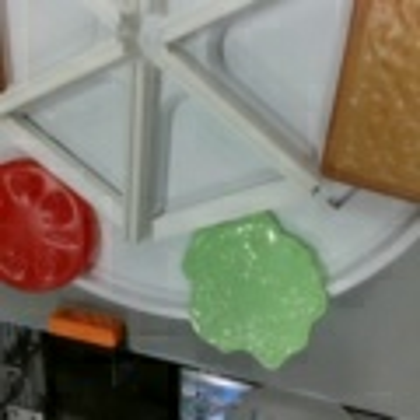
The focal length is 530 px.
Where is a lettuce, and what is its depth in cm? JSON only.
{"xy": [257, 288], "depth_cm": 24.6}
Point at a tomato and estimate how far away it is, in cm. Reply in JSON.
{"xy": [43, 225], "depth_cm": 26.9}
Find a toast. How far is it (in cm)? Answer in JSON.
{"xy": [379, 96], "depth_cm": 19.1}
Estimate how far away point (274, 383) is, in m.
0.385
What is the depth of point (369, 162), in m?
0.201
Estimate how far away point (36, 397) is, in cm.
68.5
